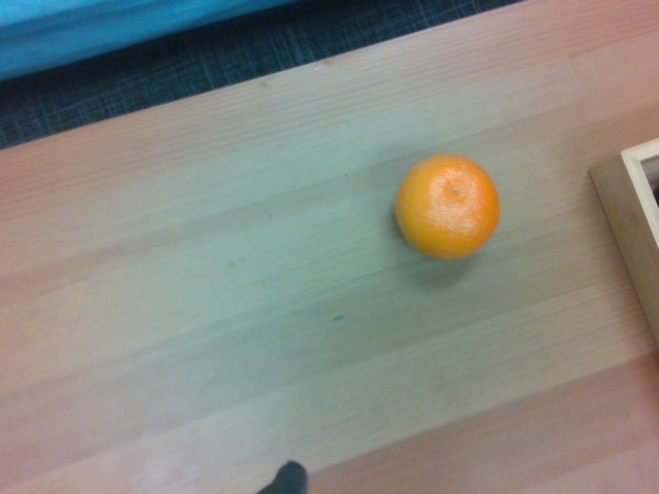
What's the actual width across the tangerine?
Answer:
It measures about 0.051 m.
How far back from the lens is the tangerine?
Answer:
Looks like 0.302 m.
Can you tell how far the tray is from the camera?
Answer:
The camera is 0.317 m from the tray.
